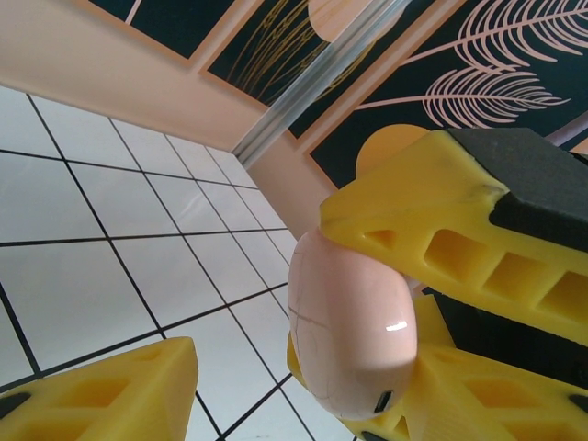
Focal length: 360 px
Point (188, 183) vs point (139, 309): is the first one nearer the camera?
no

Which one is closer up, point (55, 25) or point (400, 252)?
point (400, 252)

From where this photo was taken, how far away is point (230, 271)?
around 45.2cm

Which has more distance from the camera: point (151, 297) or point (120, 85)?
point (120, 85)

